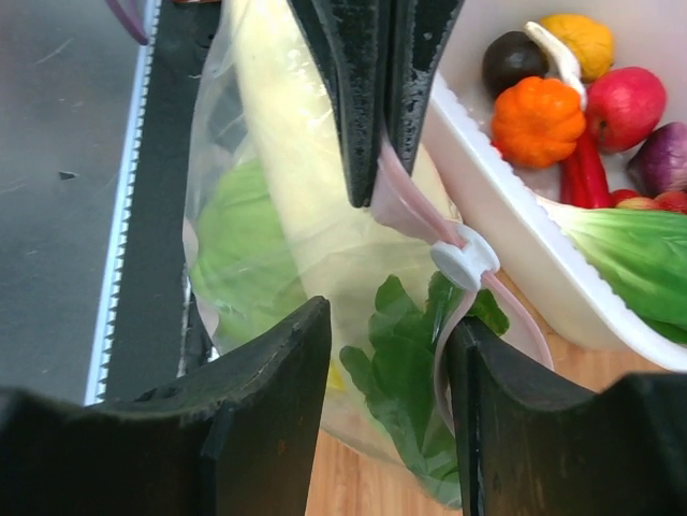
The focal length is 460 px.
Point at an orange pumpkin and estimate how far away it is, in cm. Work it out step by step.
Position in the image: (536, 120)
Opposite edges: (491, 123), (585, 123)
Apparent span = 585 - 491 = 94 px
True span ~ 8.1 cm
Distance = focal length * true span / apparent span = 460 * 8.1 / 94 = 39.6 cm
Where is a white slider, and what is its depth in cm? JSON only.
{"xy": [464, 259], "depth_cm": 10.5}
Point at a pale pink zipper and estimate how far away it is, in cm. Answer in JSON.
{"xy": [406, 205], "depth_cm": 10.8}
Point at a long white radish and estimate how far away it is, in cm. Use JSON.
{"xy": [289, 151], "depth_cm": 15.1}
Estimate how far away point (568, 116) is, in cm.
39.2
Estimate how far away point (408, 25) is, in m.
0.086
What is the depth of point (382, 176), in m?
0.108
